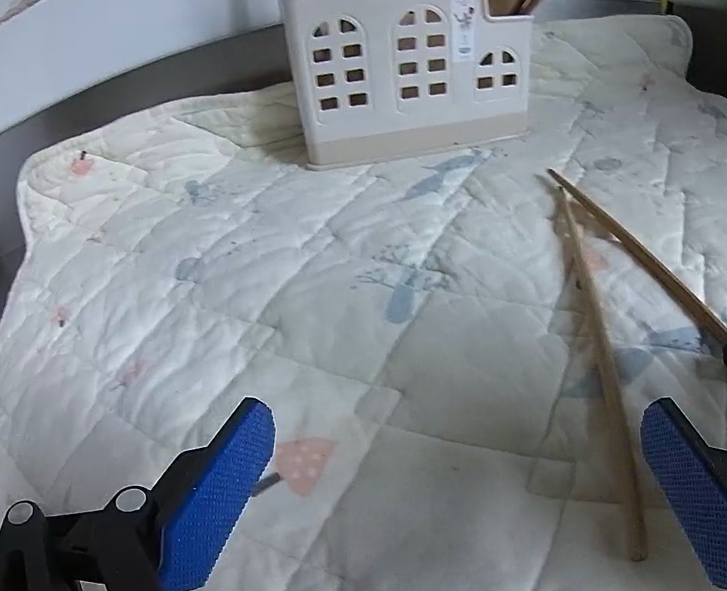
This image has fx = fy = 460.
> I'm trying to figure out if the spot at pixel [430, 222] or the spot at pixel [565, 306] is closer to the camera. Which?
The nearer one is the spot at pixel [565, 306].
> What's the camera depth reading for the spot at pixel [692, 449]?
Roughly 2.9 in from the viewpoint.
> What margin of depth does the spot at pixel [615, 21] have over the spot at pixel [273, 481]?
My estimate is 8.6 in.
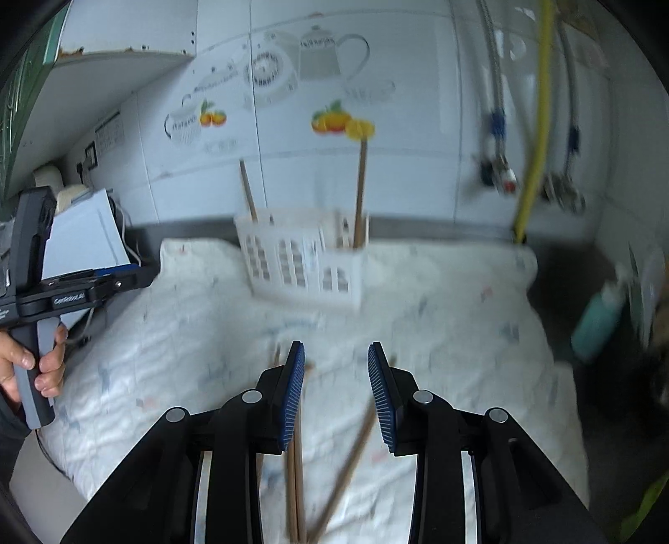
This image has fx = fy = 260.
> I'm trying to figure out if the spot at pixel [265, 205] or the spot at pixel [433, 84] is closer to the camera. Which?
The nearer one is the spot at pixel [433, 84].
> What's the camera depth reading for the spot at pixel [268, 203]?
Roughly 17.6 in from the viewpoint.
> What margin of depth does the spot at pixel [214, 168] have over the spot at pixel [403, 169]?
My estimate is 2.5 in.
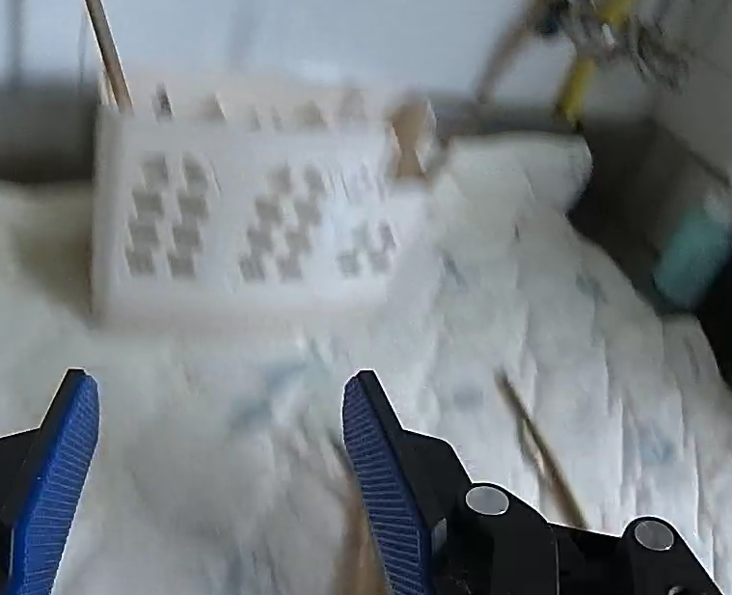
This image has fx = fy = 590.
> I'm trying to figure out if the spot at pixel [487, 350] or the spot at pixel [161, 230] is closer to the camera. Which?
The nearer one is the spot at pixel [161, 230].
> What's the camera depth reading for the spot at pixel [301, 441]?
Roughly 12.3 in from the viewpoint.
> What margin of depth does the spot at pixel [225, 228] have over the spot at pixel [502, 562]?
My estimate is 8.8 in.
